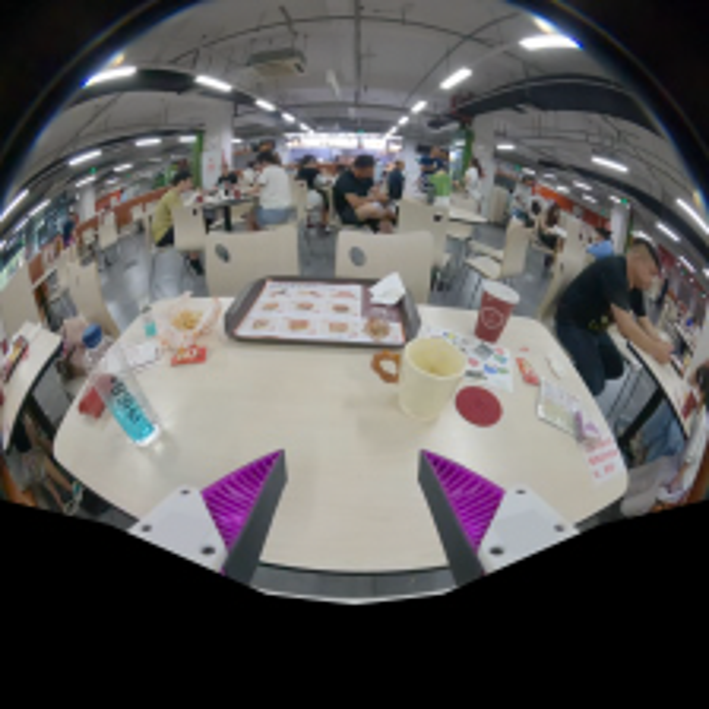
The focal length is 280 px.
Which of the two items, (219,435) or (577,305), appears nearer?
(219,435)

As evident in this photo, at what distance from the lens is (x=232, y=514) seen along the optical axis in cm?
8.3

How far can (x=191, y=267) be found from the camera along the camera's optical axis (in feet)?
8.19

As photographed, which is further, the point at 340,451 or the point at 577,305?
the point at 577,305

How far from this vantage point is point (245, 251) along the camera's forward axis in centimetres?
84.7

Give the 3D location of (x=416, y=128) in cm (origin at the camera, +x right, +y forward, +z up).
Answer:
(165.8, 555.4, 621.6)

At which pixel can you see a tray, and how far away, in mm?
(318, 308), 642 mm

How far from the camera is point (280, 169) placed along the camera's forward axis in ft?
7.57

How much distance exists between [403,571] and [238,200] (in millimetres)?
2940

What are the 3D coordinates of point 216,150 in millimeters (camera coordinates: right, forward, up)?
(-3546, 4842, 5155)

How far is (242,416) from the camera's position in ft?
1.30

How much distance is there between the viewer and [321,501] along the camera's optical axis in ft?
1.00

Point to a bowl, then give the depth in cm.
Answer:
[185,324], 51.4 cm

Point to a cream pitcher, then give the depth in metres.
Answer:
(428,375), 0.347 metres

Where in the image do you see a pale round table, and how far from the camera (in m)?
(318,428), 0.394 m

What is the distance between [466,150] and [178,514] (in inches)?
297.71

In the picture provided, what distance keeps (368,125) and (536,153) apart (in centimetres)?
463.4

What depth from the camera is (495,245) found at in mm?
4227

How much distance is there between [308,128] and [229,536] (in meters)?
8.17

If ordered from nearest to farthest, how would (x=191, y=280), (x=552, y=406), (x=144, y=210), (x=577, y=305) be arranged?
(x=552, y=406)
(x=577, y=305)
(x=191, y=280)
(x=144, y=210)

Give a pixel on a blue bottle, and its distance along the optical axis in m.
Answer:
(128, 406), 0.275 m

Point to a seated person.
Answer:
(602, 302)

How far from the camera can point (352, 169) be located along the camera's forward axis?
2285 millimetres
